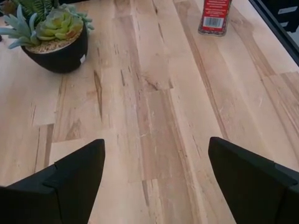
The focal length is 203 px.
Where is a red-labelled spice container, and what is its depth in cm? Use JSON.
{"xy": [215, 17], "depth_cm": 32.3}
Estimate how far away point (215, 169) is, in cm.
9.9
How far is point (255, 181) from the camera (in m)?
0.070
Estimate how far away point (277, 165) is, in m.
0.072
